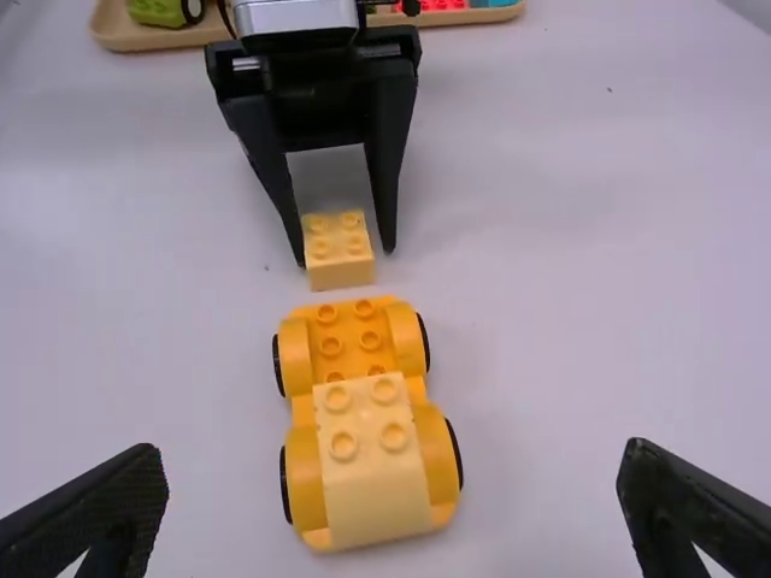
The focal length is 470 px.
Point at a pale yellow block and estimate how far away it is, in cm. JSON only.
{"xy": [339, 249], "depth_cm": 22.6}
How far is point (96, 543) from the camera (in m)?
0.076
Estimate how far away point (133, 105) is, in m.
0.338
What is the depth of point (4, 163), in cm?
29.7
